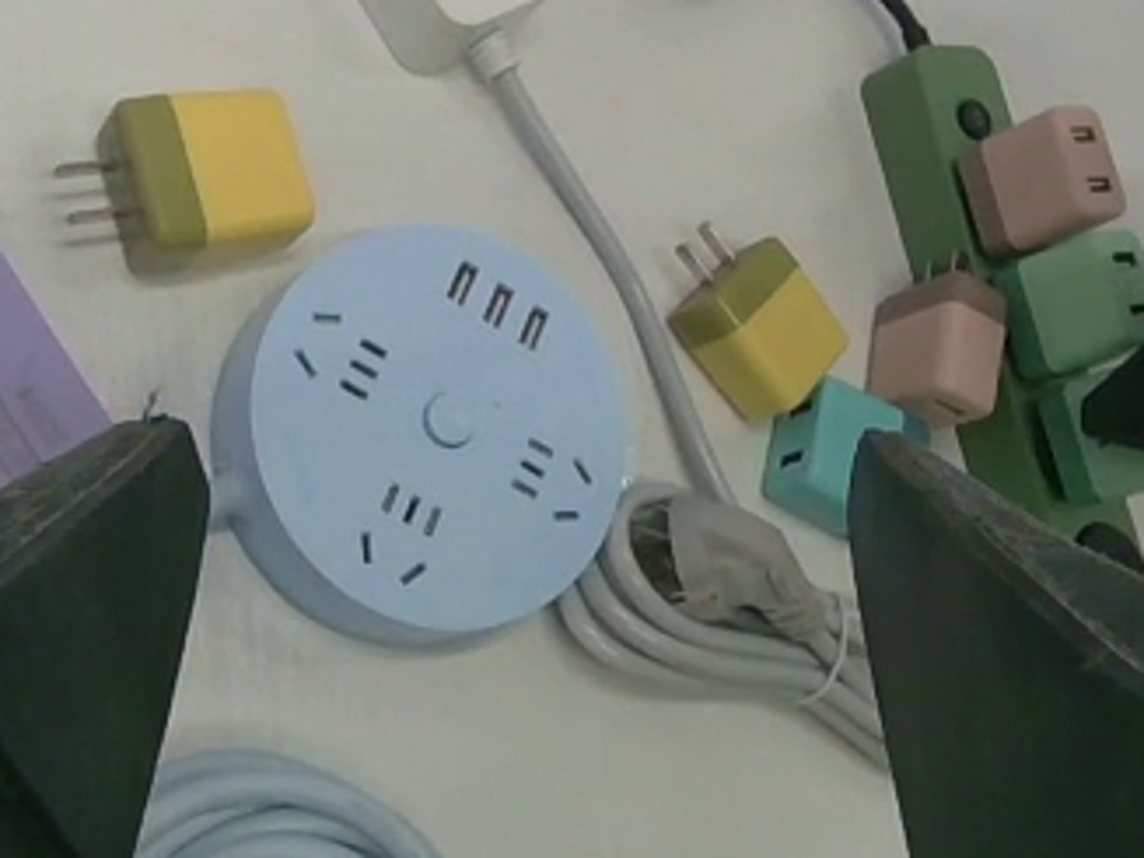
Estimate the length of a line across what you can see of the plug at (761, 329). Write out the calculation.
Real size: about 4.9 cm
Opposite edges: (711, 267), (810, 389)
Size in the image = sqrt((810 - 711)^2 + (389 - 267)^2) = 157 px
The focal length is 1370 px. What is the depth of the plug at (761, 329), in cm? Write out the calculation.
Depth = focal length * real size / size in the image = 1370 * 4.9 / 157 = 42.8 cm
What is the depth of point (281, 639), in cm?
34.4
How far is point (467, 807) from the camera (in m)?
0.356
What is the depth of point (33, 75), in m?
0.354
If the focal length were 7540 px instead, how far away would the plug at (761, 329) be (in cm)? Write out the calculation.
Depth = focal length * real size / size in the image = 7540 * 4.9 / 157 = 235.3 cm
